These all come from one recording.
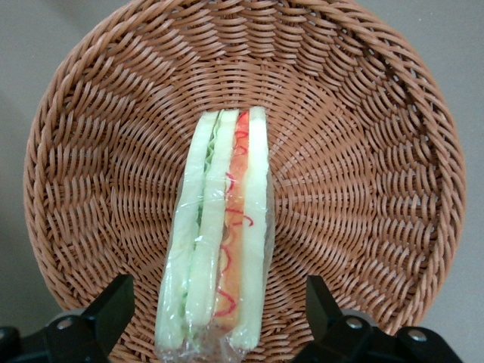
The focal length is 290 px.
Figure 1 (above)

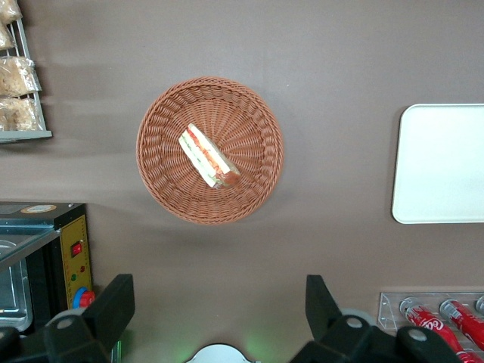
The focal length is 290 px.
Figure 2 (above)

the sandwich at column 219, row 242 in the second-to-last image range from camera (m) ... 0.147
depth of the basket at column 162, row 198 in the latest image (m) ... 0.606
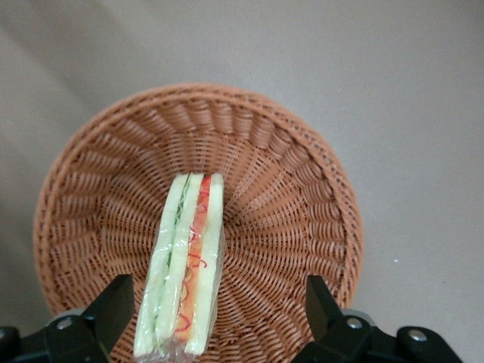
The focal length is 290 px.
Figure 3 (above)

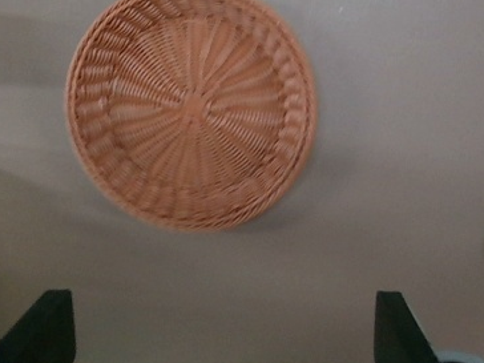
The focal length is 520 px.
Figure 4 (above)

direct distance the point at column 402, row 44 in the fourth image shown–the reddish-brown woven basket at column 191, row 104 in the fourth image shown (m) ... 0.266
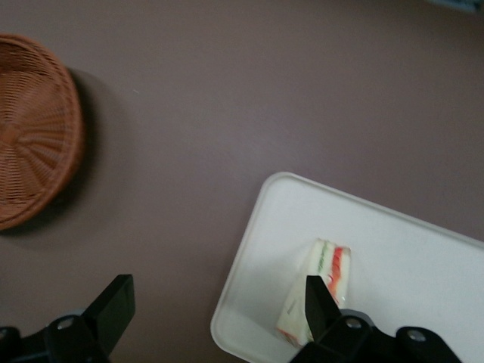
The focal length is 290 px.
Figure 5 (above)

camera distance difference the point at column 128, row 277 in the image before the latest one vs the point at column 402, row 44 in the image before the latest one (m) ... 0.114
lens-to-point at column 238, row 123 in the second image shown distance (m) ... 0.611
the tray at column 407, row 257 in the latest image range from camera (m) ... 0.392
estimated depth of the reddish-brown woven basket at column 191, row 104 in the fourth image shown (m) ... 0.632
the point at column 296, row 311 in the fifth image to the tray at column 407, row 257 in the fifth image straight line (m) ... 0.167
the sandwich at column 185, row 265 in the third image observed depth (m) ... 0.219
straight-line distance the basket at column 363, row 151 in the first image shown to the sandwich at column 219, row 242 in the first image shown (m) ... 0.141
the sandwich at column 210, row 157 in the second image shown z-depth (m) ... 0.537
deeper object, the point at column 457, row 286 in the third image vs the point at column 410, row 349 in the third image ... point at column 457, row 286 in the third image
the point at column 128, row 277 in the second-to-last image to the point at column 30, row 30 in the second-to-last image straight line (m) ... 0.343
